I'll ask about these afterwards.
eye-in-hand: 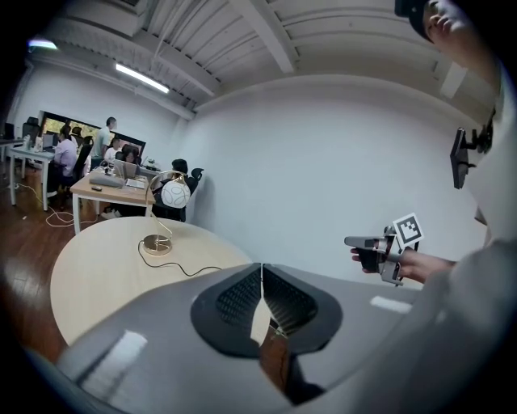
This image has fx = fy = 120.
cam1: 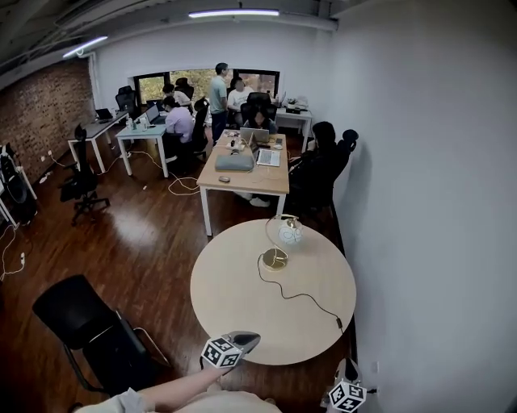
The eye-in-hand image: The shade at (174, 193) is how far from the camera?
436 millimetres

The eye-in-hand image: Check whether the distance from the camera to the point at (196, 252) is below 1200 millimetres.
yep

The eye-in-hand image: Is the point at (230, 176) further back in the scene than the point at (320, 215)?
yep

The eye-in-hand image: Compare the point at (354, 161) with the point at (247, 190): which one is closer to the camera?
the point at (354, 161)

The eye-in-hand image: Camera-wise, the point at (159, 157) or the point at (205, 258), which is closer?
the point at (205, 258)

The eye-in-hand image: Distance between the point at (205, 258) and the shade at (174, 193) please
369 millimetres

